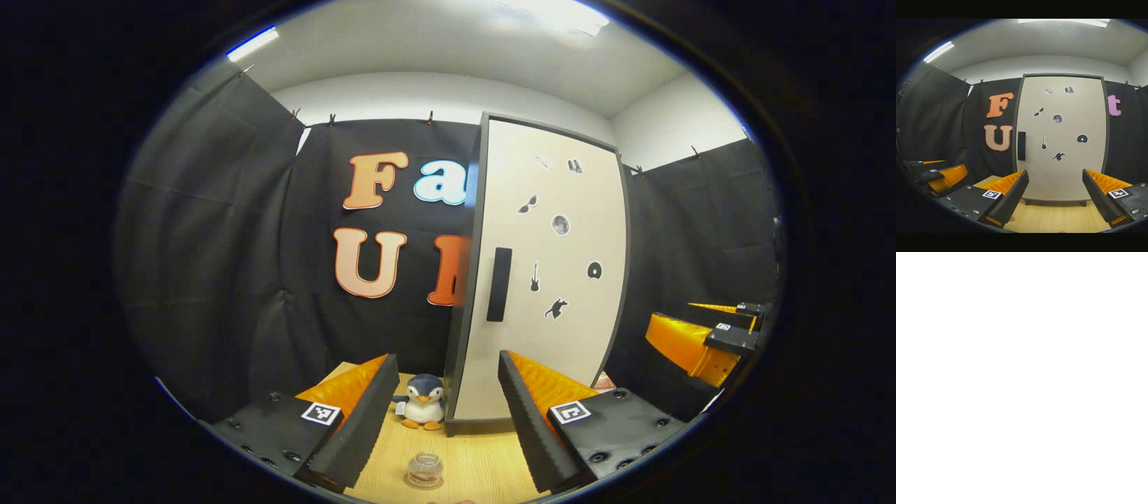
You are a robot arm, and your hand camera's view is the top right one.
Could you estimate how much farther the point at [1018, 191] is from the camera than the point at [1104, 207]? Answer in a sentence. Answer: The depth of the point at [1018, 191] exceeds that of the point at [1104, 207] by 5.9 cm.
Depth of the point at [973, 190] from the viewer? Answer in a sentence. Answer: The point at [973, 190] appears at a camera distance of 7.9 cm.
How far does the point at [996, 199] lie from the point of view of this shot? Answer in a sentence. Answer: The distance from the camera to the point at [996, 199] comes out to 6.9 cm.
